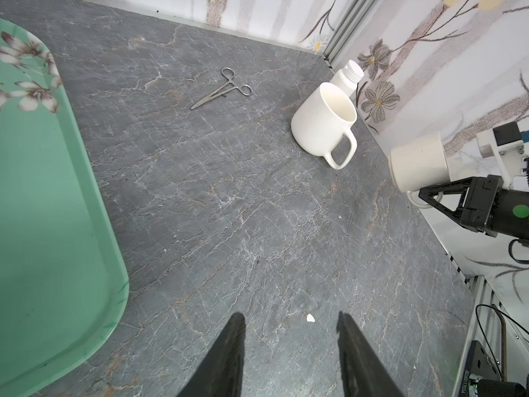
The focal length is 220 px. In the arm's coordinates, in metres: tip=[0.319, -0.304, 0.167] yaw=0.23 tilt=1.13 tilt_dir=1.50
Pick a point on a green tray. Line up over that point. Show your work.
Green tray: pixel (49, 276)
Spot straight below the gripper: (202, 340)
Error right in the picture ≈ -0.120 m
Error up in the picture ≈ 0.038 m
Picture right, in the arm's axes = (cos(yaw), sin(yaw)) = (cos(0.23), sin(0.23)) = (0.974, 0.228)
Picture up, in the arm's axes = (-sin(yaw), cos(yaw)) = (-0.228, 0.974)
Move = error right × picture right + error up × picture up = -0.120 × (0.974, 0.228) + 0.038 × (-0.228, 0.974) = (-0.126, 0.010) m
New position = tip + move = (0.319, -0.304) + (-0.126, 0.010) = (0.193, -0.294) m
Distance to move = √((-0.126)² + 0.010²) = 0.126 m
Already lined up (within 0.02 m)? 0.126 ≥ 0.02, so no
